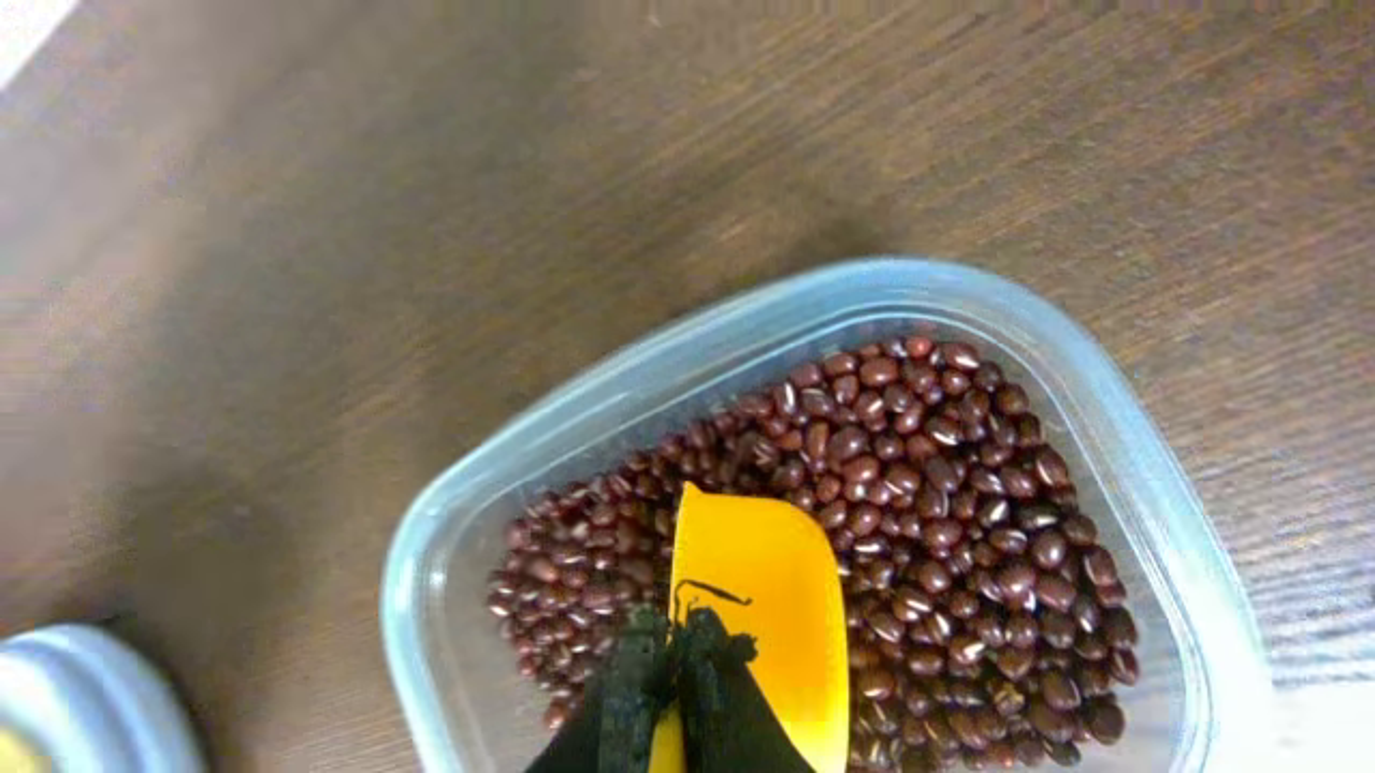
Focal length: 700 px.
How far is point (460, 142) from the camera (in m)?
0.239
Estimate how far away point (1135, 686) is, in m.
0.129
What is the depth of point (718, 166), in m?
0.205
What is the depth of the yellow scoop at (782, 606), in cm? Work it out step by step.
True size ≈ 4.6 cm
Edges: (686, 484), (847, 687)
Apparent size = sqrt((847 - 686)^2 + (687 - 484)^2) = 259 px
Distance from the camera = focal length * true size / apparent size = 700 * 4.6 / 259 = 12.4 cm
